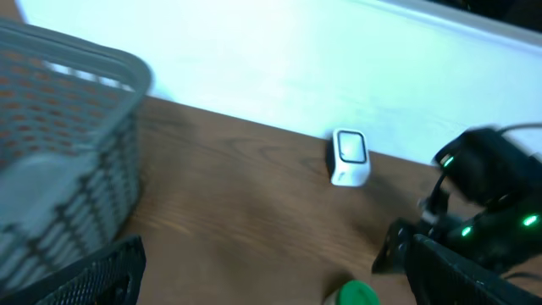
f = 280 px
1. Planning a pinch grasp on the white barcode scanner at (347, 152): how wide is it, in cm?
approximately 10.0 cm
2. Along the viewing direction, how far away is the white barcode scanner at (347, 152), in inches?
approximately 25.6 in
